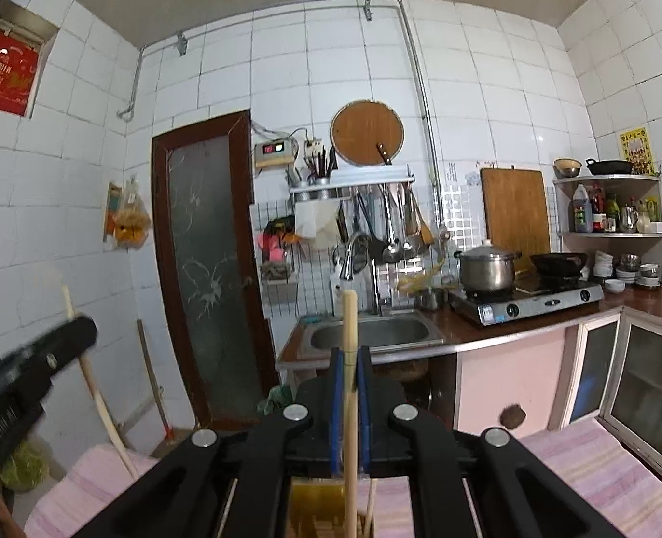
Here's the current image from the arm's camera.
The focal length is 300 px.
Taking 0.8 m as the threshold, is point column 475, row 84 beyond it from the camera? yes
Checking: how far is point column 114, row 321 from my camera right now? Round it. 1.3 m or so.
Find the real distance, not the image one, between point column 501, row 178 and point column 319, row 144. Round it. I get 1.0 m.
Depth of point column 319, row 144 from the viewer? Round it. Around 1.4 m.
